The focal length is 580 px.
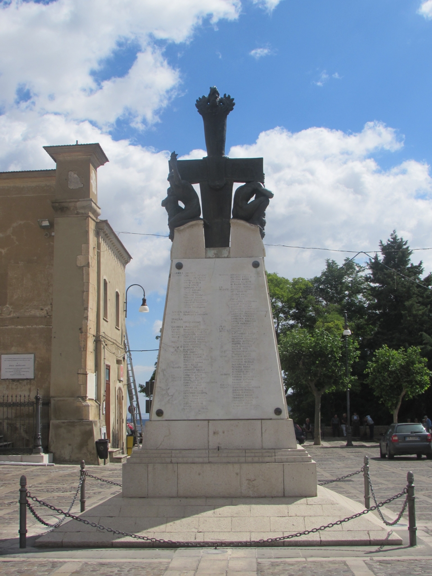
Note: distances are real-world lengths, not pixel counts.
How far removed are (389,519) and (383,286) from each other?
3406 centimetres

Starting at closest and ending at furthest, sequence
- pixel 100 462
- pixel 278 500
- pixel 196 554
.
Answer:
pixel 196 554, pixel 278 500, pixel 100 462

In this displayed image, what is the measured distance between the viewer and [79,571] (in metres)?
5.59

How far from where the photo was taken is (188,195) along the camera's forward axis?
9.09 meters

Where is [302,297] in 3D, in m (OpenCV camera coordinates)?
(6.99, 0.79, 47.12)

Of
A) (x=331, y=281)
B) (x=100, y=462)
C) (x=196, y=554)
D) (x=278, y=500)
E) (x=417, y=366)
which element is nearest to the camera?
(x=196, y=554)

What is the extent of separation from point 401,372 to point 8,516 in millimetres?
23721

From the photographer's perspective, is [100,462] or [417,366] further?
[417,366]

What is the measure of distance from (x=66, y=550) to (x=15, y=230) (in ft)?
55.0

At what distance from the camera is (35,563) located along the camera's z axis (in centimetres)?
594

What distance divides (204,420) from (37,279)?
14605 millimetres

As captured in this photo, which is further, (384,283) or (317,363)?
(384,283)

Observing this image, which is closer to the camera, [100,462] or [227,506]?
[227,506]

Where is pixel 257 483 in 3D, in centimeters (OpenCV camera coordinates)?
(52, 249, 738)

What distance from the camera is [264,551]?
6219 mm

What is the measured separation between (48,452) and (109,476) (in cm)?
543

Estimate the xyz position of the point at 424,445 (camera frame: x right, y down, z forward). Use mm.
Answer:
(6981, 5279, 19438)

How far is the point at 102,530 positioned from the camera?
22.3ft

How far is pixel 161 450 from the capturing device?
7758 millimetres

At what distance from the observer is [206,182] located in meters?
9.27

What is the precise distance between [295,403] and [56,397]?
1016 inches

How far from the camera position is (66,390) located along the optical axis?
19.7 meters

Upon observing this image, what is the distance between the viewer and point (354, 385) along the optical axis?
122 feet
